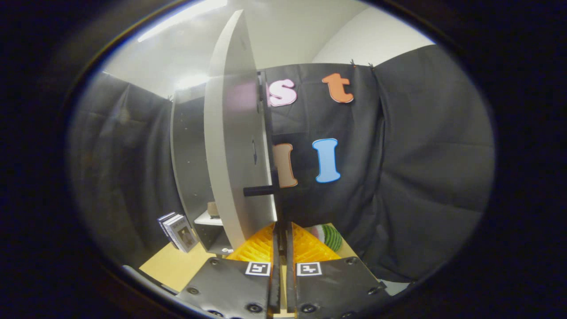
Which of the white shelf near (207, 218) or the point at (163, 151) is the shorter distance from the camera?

white shelf near (207, 218)

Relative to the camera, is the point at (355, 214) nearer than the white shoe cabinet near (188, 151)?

No

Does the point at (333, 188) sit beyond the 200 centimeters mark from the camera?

No

